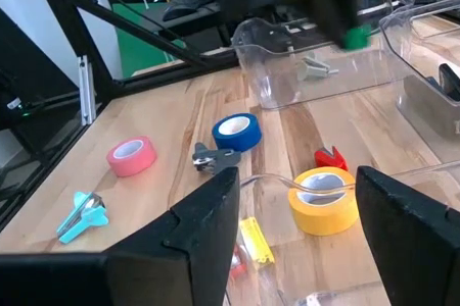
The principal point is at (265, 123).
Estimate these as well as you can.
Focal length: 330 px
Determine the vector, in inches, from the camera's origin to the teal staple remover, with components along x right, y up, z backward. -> -7.9, -3.9, -14.0
